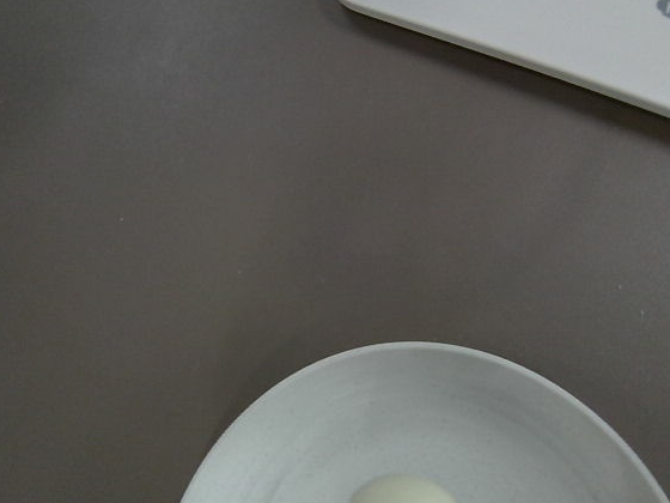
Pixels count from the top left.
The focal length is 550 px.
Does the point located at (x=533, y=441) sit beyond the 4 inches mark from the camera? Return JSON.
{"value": true}
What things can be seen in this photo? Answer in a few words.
A pale bowl with a rounded off-white object inside, and the corner of a flat white object, on a grey-brown surface
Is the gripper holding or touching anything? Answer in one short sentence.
No gripper fingers are visible, so nothing can be seen being held or touched.
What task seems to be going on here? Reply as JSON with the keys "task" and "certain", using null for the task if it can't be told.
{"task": null, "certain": false}
